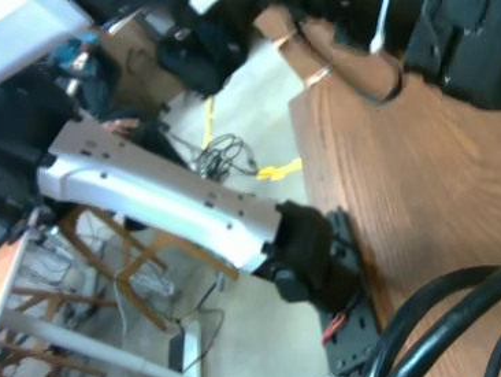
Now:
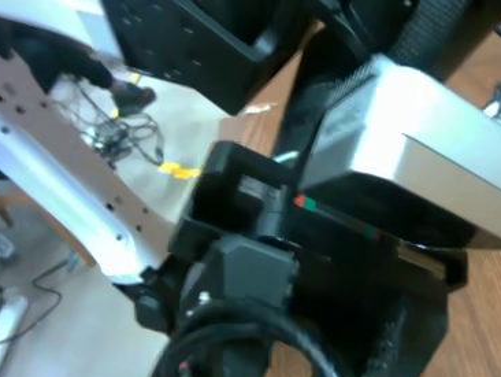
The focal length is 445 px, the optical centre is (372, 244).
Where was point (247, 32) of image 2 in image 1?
moved
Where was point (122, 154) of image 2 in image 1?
[223, 177]
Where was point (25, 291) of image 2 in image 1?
[195, 316]
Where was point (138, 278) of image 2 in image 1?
[263, 256]
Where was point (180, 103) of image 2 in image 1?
[252, 112]
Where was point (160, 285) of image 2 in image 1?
[285, 255]
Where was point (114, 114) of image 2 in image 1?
[204, 145]
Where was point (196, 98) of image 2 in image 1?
[264, 99]
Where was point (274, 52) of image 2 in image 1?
moved
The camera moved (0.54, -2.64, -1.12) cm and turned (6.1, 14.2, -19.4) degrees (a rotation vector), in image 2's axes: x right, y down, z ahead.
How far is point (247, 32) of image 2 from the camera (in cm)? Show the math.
In image 1: it moved, so can't triangulate
Depth ≈ 17.6 cm
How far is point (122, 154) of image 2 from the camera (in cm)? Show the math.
In image 1: (223, 177)
Lens distortion: small
Corrected for the turn = (223, 177) rotated by (-6.1, -14.2, 19.4) degrees = (120, 149)
Parallax in y = 149 - 154 = -5 px, too small to triangulate
Depth ≈ 275.0 cm
